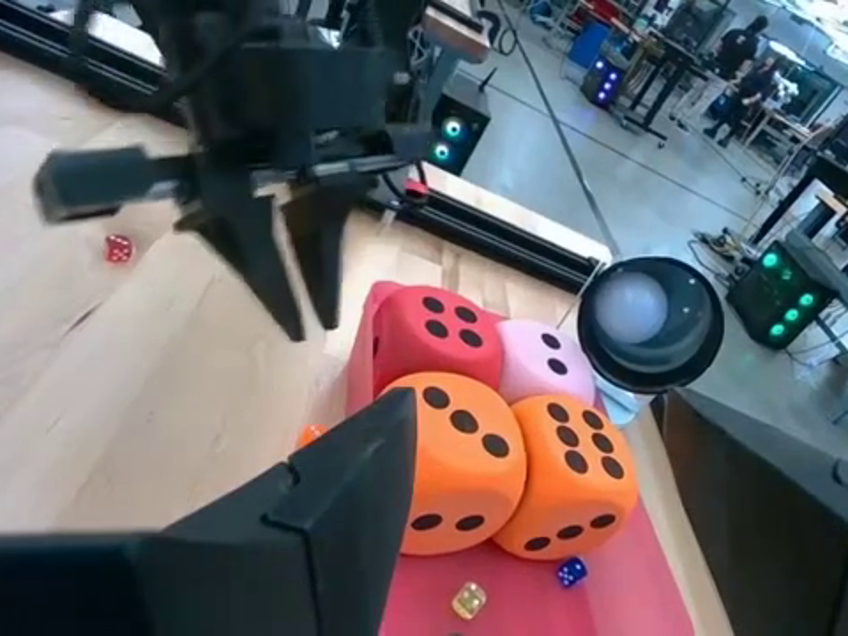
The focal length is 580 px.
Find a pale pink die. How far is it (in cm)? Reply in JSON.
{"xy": [546, 370], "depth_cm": 40.7}
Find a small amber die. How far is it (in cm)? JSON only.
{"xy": [469, 601], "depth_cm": 32.8}
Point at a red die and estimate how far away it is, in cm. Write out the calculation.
Position in the image: (433, 329)
Edge pixels: (374, 340), (497, 336)
Size in the image = √((497 − 374)² + (340 − 336)²) = 123 px
Physical size ≈ 8.6 cm
Depth = focal length × physical size ÷ size in the image = 580 × 8.6 ÷ 123 = 40.6 cm
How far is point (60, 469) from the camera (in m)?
0.280
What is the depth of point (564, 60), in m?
5.855
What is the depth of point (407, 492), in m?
0.096
